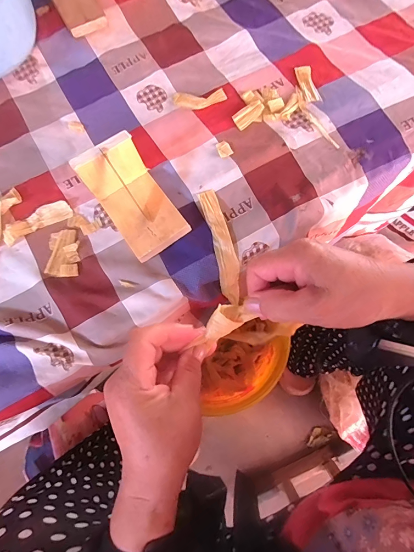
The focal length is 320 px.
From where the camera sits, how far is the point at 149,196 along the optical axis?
42.3 cm

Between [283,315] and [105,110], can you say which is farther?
[105,110]

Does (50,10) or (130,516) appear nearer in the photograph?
(130,516)

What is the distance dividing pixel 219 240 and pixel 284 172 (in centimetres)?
13.3

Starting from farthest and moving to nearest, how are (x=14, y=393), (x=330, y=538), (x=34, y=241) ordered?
(x=34, y=241) > (x=14, y=393) > (x=330, y=538)

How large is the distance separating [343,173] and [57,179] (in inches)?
15.51

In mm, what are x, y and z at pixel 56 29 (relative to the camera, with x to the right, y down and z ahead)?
(-243, -397, 523)

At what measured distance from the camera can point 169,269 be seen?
41.1 centimetres

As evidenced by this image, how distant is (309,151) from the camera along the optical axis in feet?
1.459

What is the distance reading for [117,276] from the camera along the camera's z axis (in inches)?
16.29

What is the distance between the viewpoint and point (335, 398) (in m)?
0.657

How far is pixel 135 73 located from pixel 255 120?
20.5 centimetres

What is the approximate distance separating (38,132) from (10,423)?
41.8cm

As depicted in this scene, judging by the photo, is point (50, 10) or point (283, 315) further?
point (50, 10)

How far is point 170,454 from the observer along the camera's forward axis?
0.218 metres

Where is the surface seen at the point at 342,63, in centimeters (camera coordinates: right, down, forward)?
(20.7, -32.3, 49.3)

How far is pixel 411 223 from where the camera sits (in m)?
0.755

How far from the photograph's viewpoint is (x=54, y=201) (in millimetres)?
443

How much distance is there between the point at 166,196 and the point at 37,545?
1.231 feet

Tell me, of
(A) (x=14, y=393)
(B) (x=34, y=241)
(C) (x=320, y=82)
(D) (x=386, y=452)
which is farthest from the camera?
(C) (x=320, y=82)

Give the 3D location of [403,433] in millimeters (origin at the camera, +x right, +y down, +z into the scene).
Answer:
(208, 167, 343)

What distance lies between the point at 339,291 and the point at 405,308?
0.049m

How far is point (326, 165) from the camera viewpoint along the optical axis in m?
0.440
